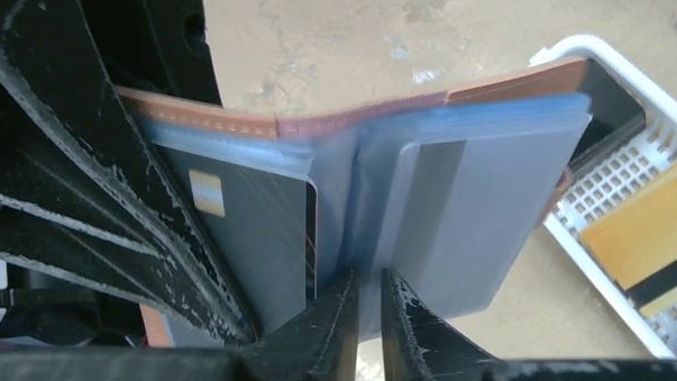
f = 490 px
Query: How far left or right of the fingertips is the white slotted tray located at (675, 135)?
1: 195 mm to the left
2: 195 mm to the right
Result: 2: 195 mm to the right
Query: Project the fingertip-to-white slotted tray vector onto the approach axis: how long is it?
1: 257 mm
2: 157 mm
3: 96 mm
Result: 2: 157 mm
